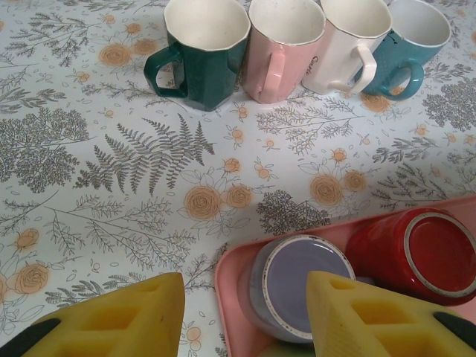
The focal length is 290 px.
**Question:** By how much, and which way, is the teal handle at (171, 53) off to the side of the gripper? A rough figure will do.
**Answer:** 67 millimetres to the left

**Question:** What's the approach distance from the fingertips to the white mug? A rough figure will do.
**Answer:** 319 millimetres

**Question:** Distance and direction, both horizontal and vertical, from the gripper's aim to the white mug? A rough figure will do.
**Answer:** 137 millimetres to the right; 88 millimetres up

**Question:** how far do the fingers have to go forward to get to the teal handle at (171, 53)
A rough figure will do.
**Answer:** 223 millimetres

